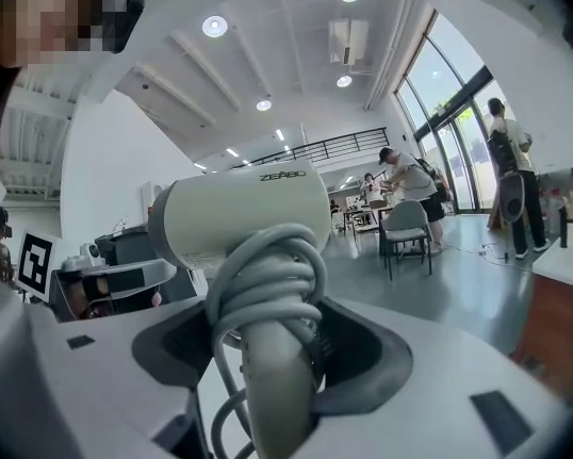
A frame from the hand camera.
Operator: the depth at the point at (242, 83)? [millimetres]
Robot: 4003 mm
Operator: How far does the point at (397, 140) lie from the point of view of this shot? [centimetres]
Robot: 428.4 cm
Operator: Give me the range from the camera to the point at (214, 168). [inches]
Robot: 292.6 in
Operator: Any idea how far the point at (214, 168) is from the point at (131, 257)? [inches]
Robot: 307.7 in
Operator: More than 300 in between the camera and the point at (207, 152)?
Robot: No
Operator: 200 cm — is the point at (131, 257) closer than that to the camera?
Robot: Yes
